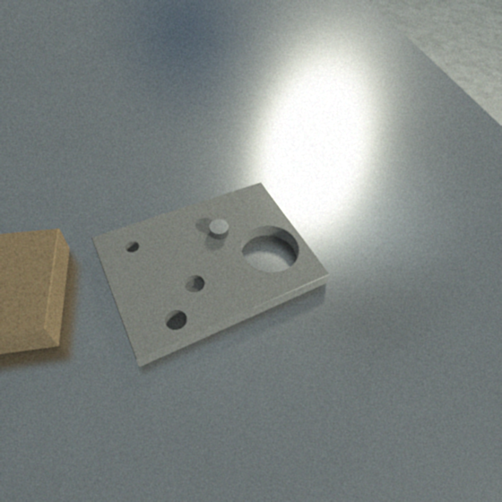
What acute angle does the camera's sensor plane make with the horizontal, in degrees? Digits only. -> 36
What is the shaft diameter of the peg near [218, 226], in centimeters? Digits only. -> 1.4
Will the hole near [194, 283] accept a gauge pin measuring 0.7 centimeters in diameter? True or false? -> true
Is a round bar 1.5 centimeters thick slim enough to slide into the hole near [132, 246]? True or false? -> false
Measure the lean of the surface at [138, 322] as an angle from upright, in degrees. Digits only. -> 90
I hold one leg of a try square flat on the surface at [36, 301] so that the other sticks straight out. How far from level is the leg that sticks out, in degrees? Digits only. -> 90
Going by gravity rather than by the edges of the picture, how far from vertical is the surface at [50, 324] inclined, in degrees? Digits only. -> 1
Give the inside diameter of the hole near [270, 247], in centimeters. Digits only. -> 4.3
